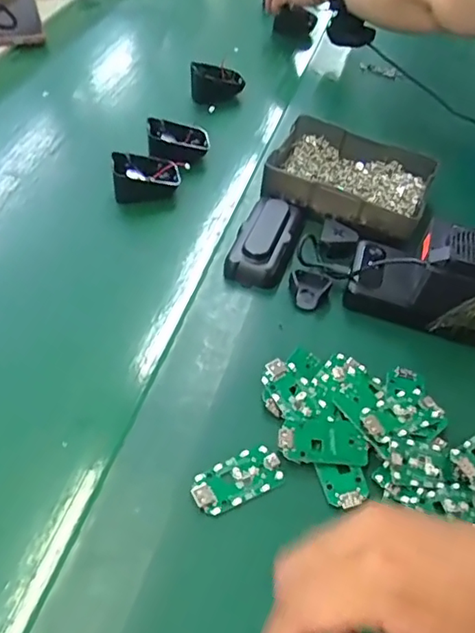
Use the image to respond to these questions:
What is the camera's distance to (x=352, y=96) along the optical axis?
724mm

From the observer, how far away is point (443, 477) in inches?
14.94

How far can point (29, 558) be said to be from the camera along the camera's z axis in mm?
335

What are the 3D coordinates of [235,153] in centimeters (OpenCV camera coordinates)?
(-0.2, -19.1, 63.2)

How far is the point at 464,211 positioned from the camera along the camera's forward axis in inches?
28.10

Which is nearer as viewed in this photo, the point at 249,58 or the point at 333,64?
the point at 333,64

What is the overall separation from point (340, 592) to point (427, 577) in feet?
0.114

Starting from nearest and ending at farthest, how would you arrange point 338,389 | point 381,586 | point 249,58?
point 381,586, point 338,389, point 249,58

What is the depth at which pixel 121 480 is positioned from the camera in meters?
0.362

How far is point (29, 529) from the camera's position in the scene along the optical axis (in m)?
0.492

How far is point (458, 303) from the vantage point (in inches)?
17.12

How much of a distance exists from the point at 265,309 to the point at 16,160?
34.1 cm

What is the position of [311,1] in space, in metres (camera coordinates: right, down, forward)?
(0.103, -0.441, 0.756)

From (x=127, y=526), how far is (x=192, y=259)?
25.6cm

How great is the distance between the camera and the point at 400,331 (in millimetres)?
470

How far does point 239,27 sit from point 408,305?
103.2 centimetres

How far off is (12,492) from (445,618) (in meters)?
0.409

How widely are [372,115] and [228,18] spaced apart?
2.274ft

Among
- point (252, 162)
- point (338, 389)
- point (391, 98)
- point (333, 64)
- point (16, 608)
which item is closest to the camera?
point (16, 608)

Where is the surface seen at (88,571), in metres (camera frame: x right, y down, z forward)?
(-0.088, 0.152, 0.322)

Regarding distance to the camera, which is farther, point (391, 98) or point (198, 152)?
point (391, 98)

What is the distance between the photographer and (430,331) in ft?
1.529

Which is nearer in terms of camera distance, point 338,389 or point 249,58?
point 338,389
